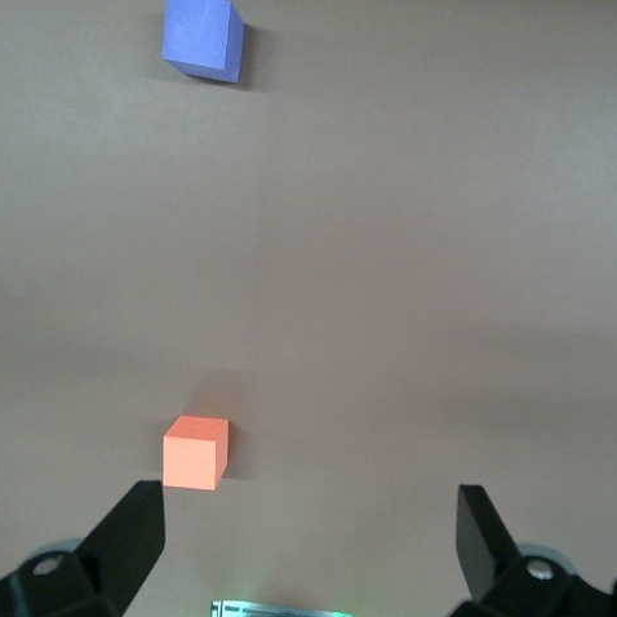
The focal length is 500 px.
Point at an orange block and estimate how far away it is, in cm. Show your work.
Location: (196, 453)
Edges: (196, 416), (196, 488)
Apparent size = 488 - 416 = 72 px
Actual size ≈ 8.5 cm
Depth = focal length · actual size / apparent size = 500 · 8.5 / 72 = 59.0 cm
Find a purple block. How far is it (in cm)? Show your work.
Location: (204, 39)
Edges: (162, 35), (243, 43)
Apparent size = √((243 - 162)² + (43 - 35)²) = 81 px
Actual size ≈ 7.9 cm
Depth = focal length · actual size / apparent size = 500 · 7.9 / 81 = 48.8 cm
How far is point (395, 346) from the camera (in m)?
0.595
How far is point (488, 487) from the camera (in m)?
0.636
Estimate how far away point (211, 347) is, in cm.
59.6
